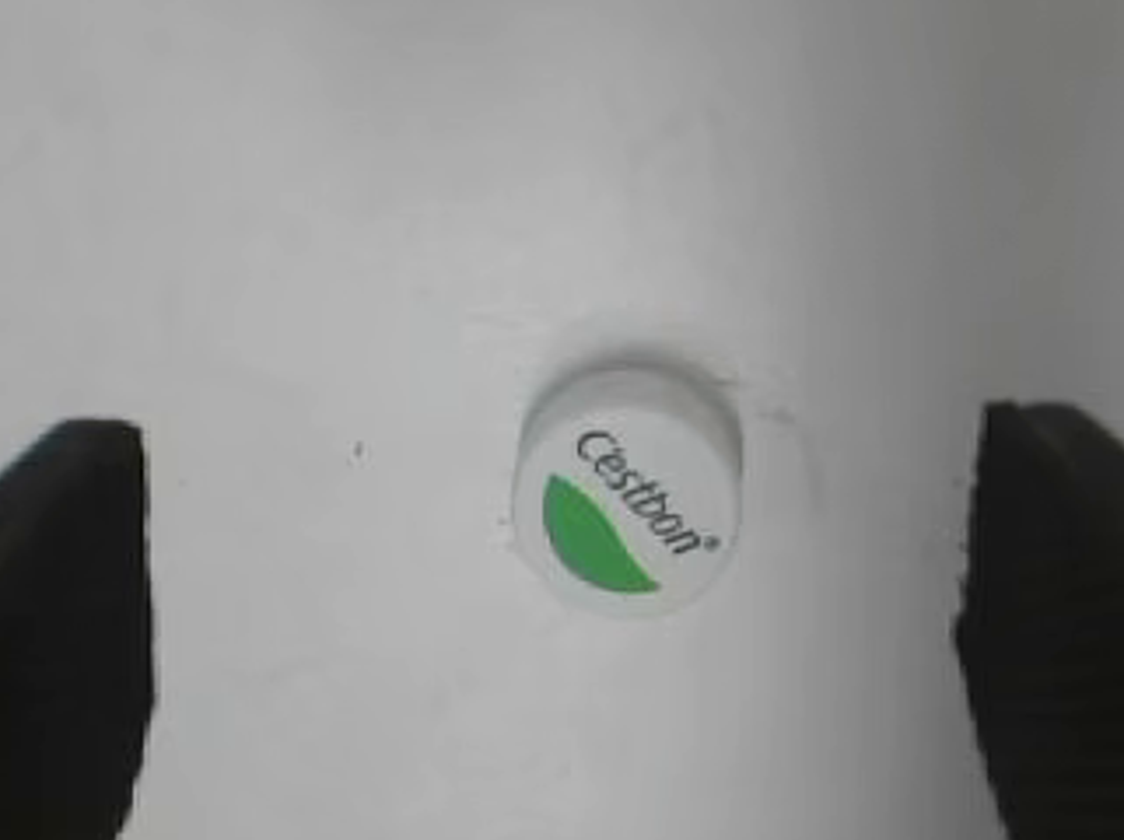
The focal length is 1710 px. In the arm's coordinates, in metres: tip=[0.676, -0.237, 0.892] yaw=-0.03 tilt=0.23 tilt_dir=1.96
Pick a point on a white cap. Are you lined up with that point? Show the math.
White cap: pixel (628, 474)
Spot straight below the gripper: (621, 203)
Gap right in the image ≈ 0.001 m
Gap up in the image ≈ -0.034 m
Image right, in the arm's axes = (cos(yaw), sin(yaw)) = (cos(-0.03), sin(-0.03)) = (1.000, -0.030)
Image up, in the arm's axes = (-sin(yaw), cos(yaw)) = (0.030, 1.000)
Move = gap right × image right + gap up × image up = 0.001 × (1.000, -0.030) + (-0.034) × (0.030, 1.000) = (0.000, -0.034) m
Target = tip + move = (0.676, -0.237) + (0.000, -0.034) = (0.676, -0.271) m
Distance to move = √(0.000² + (-0.034)²) = 0.034 m
Lined up (within 0.02 m)? 0.034 ≥ 0.02, so no
